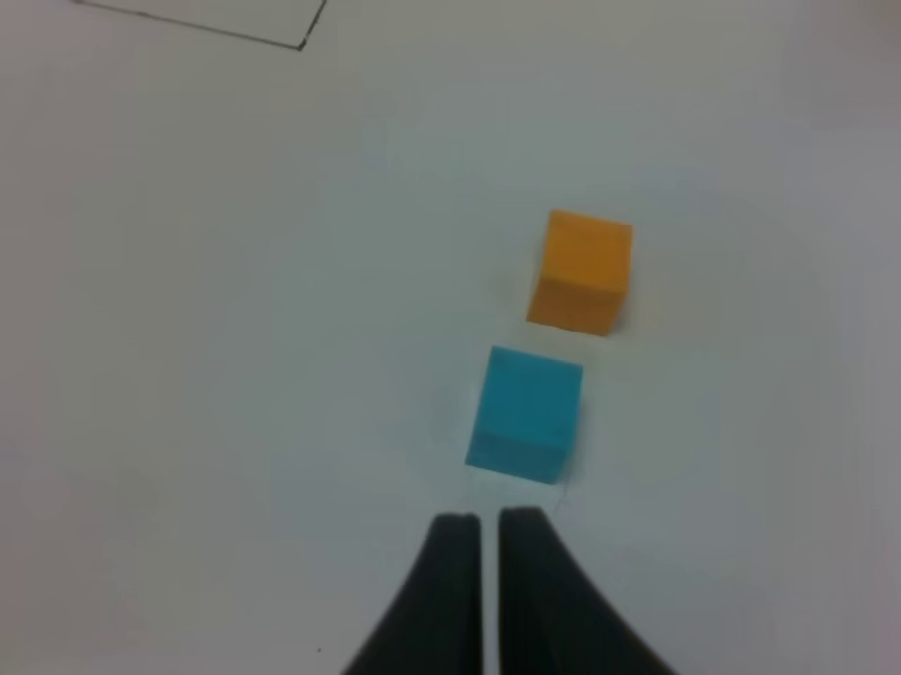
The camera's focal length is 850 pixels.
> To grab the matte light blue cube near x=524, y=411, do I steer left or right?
right
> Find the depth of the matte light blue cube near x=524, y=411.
about 347 mm
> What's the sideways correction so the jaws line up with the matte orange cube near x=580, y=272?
right by 57 mm
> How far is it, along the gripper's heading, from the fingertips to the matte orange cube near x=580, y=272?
about 268 mm
